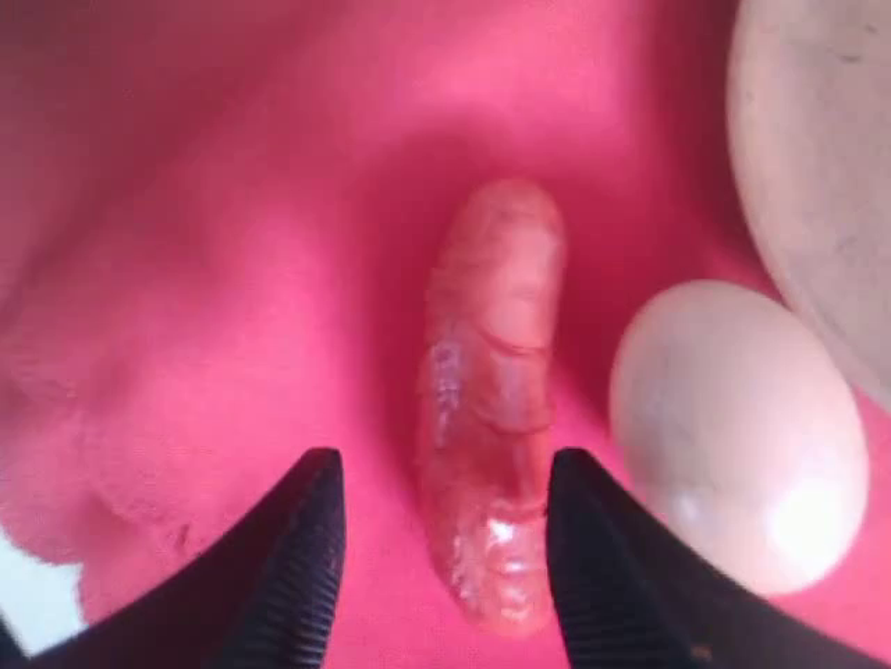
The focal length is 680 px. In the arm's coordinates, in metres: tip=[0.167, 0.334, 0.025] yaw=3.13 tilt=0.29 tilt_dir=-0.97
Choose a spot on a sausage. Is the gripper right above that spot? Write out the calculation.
Sausage: pixel (489, 349)
Where the gripper would land: (463, 466)
Gap right in the image ≈ 0.004 m
Gap up in the image ≈ 0.023 m
Image right, in the arm's axes = (cos(yaw), sin(yaw)) = (cos(3.13), sin(3.13)) = (-1.000, 0.012)
Image up, in the arm's axes = (-sin(yaw), cos(yaw)) = (-0.012, -1.000)
Move = gap right × image right + gap up × image up = 0.004 × (-1.000, 0.012) + 0.023 × (-0.012, -1.000) = (-0.004, -0.023) m
Goal = tip + move = (0.167, 0.334) + (-0.004, -0.023) = (0.163, 0.311) m
Length of the move = √((-0.004)² + (-0.023)²) = 0.023 m
Lined up (within 0.02 m)? 0.023 ≥ 0.02, so no
